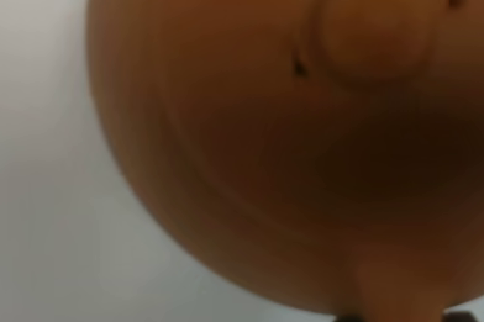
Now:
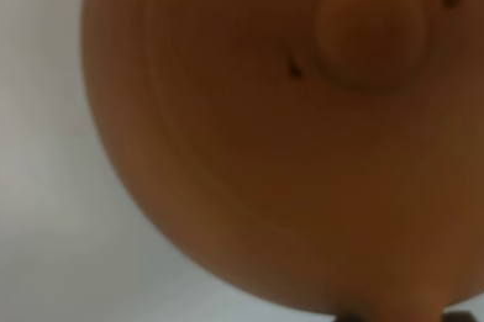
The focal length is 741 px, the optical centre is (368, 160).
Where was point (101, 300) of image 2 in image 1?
[250, 309]
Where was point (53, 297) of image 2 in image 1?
[204, 316]
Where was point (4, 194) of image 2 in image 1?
[130, 231]
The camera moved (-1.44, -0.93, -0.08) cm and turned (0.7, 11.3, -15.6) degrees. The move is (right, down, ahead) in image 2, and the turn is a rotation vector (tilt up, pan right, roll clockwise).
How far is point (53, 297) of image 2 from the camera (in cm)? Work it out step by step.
Same point in image 1: (204, 316)
Lens distortion: small
With the camera's turn undone = (204, 316) rotated by (-0.7, -11.3, 15.6) degrees = (1, 263)
Parallax in x = 1 - 53 = -52 px
Pixels from centre = 1 - 368 = -367 px
Depth = (focal length × move right - pixels from centre × move ahead) / parallax = (741 × (-1.44) - (-367) × (-0.08)) / (-52) = (-1067.04 - 29.36) / (-52) = -1096.4 / (-52) = 21.1 cm
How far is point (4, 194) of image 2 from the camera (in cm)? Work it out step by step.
Same point in image 1: (130, 231)
Lens distortion: too large to triangulate
Depth by eye ≈ 17.4 cm
